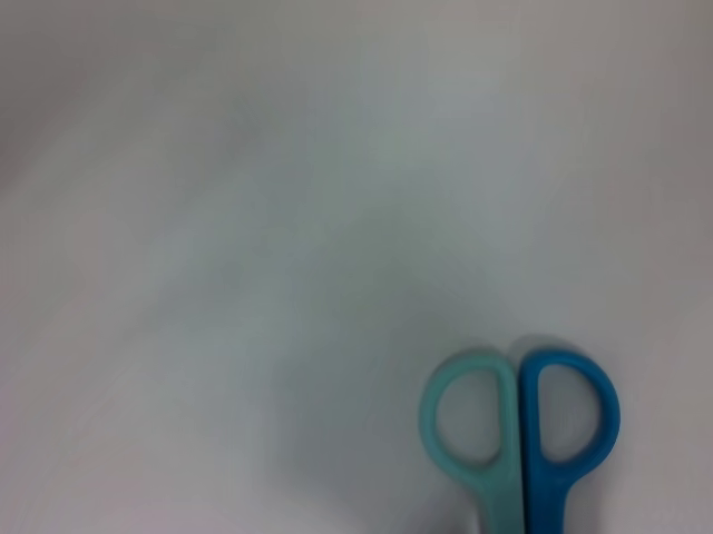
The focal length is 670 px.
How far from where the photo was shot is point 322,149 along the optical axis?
0.186 m

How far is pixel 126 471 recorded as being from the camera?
7.33 inches

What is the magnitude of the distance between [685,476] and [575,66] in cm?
11.5

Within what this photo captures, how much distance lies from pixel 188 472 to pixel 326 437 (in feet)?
0.128

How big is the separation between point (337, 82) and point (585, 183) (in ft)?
0.240

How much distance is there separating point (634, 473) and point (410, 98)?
118 millimetres

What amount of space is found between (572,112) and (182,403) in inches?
5.23

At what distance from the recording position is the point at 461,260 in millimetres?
185

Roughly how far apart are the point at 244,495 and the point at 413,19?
13.9cm

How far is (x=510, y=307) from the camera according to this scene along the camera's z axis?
0.604 feet

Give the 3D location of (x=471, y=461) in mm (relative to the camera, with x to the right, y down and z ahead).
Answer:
(29, 51, 180)

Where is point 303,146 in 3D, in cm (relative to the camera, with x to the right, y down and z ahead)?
(-1.7, -3.4, 18.7)

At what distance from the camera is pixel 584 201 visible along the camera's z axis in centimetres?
18.5

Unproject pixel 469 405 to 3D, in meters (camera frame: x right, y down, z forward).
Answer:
(0.029, 0.037, 0.183)

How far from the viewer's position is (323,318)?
0.608 ft

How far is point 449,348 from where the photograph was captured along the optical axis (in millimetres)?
184

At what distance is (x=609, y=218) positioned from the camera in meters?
0.184

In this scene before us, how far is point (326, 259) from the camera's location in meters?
0.186
